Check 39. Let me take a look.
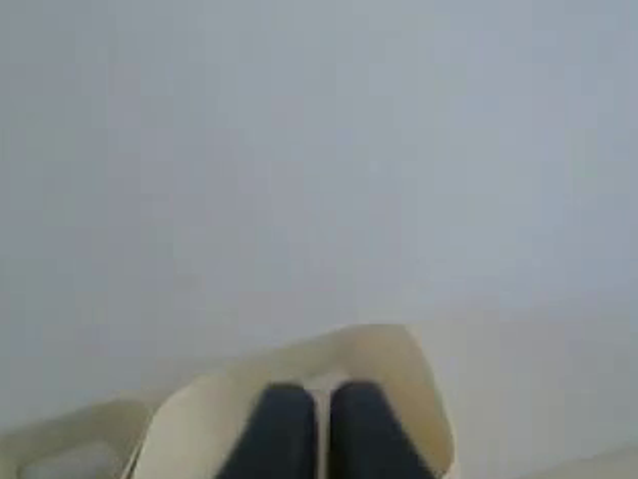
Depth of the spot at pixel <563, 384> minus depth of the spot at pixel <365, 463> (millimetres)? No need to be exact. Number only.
594

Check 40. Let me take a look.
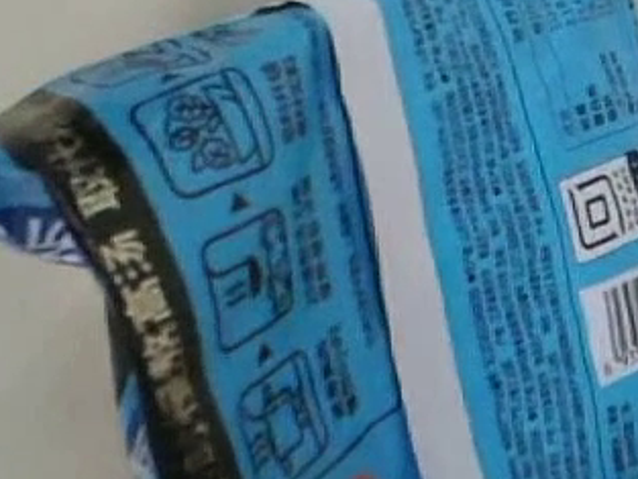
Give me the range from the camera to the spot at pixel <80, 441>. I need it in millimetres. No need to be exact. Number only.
191

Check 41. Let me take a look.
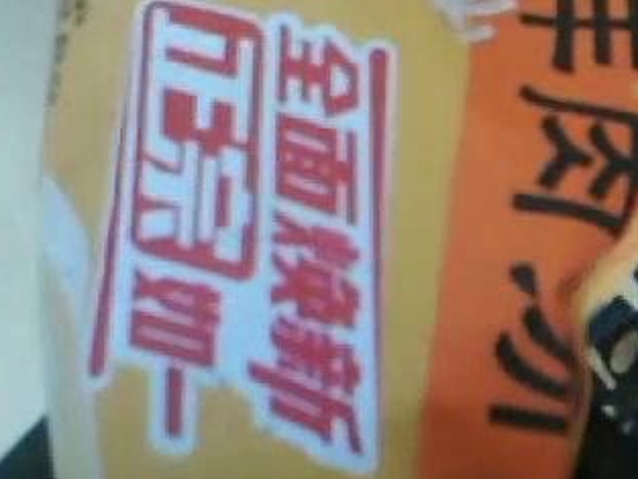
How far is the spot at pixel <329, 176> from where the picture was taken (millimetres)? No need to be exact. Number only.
84

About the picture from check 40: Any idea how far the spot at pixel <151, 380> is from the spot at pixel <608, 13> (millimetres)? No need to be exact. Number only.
107

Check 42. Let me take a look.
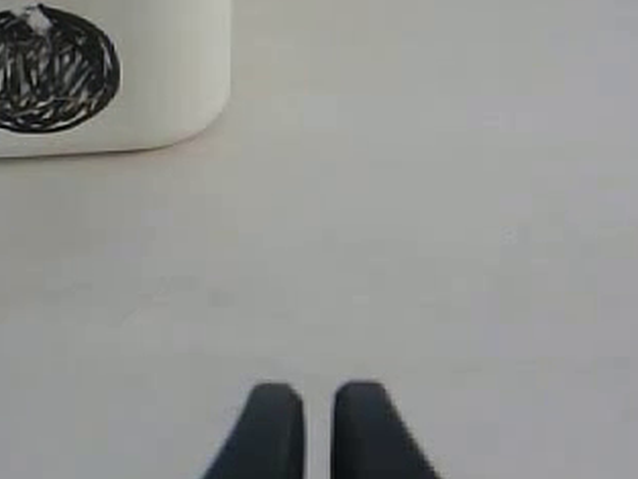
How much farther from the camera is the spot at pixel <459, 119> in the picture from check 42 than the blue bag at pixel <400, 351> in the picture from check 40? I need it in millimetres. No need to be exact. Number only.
362

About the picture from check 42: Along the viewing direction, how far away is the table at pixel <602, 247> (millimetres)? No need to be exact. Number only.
429

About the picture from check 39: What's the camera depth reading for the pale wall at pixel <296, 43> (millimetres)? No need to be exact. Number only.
606

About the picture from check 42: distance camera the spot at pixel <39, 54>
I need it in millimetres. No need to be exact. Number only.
435

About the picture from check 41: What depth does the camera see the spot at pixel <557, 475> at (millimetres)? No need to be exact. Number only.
83

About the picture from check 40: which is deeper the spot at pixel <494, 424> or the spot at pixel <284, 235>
spot at pixel <494, 424>

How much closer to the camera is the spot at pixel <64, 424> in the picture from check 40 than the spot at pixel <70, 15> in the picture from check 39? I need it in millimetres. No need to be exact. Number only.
413

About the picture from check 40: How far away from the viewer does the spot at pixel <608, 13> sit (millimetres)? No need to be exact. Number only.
176

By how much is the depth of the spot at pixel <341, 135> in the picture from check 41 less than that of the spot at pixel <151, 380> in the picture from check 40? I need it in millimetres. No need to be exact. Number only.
33

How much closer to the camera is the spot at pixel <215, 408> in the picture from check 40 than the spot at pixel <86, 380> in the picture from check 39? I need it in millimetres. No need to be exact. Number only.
572

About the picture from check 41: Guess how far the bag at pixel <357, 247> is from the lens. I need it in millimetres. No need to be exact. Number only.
83

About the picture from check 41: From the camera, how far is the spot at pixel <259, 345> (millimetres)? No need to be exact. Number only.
82

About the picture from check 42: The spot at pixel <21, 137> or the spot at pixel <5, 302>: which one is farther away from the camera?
spot at pixel <21, 137>

